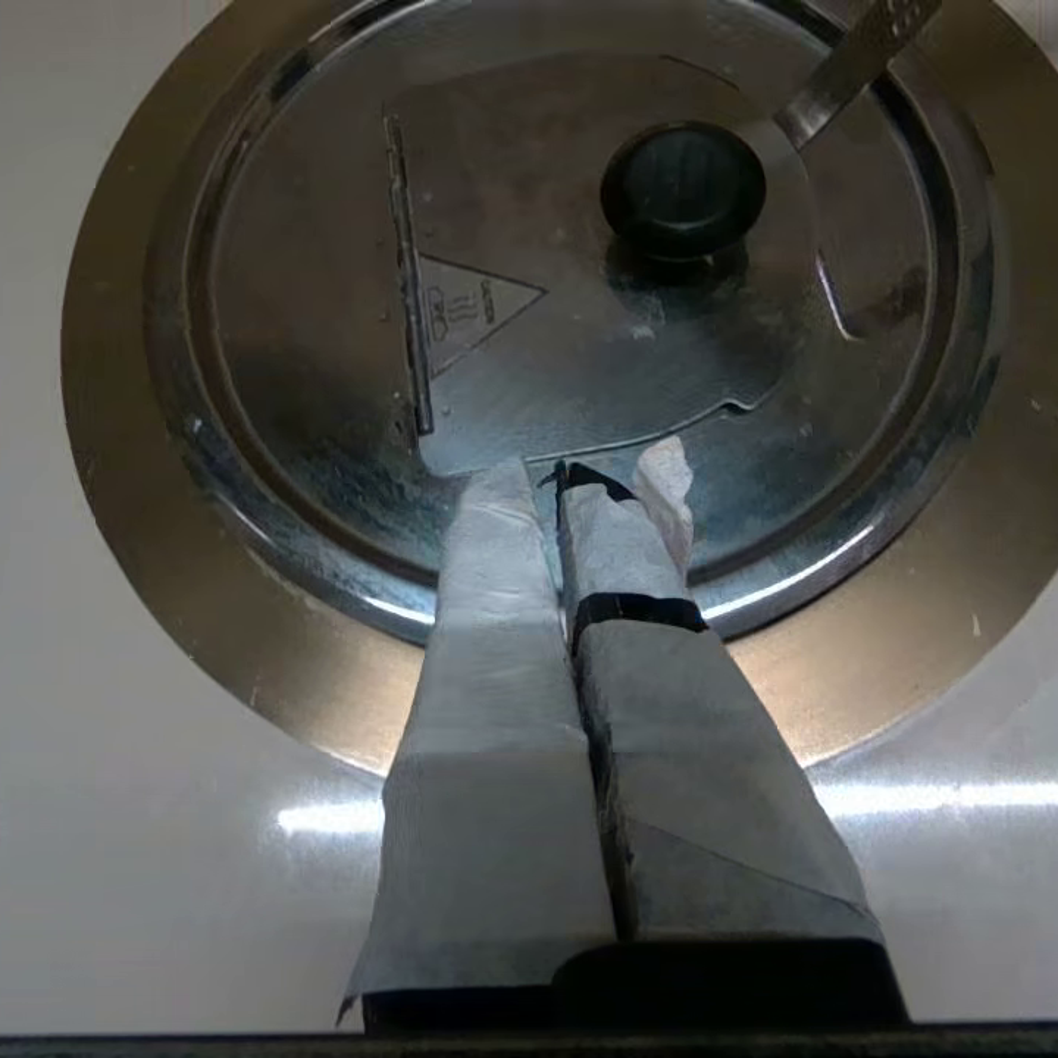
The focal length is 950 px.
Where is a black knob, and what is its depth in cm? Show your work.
Location: (684, 181)
Edge pixels: (601, 191), (766, 191)
Apparent size = 766 - 601 = 165 px
Real size ~ 4.3 cm
Distance from the camera = focal length * real size / apparent size = 950 * 4.3 / 165 = 24.8 cm
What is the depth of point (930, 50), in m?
0.278
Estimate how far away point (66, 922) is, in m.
0.234
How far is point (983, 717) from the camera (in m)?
0.226
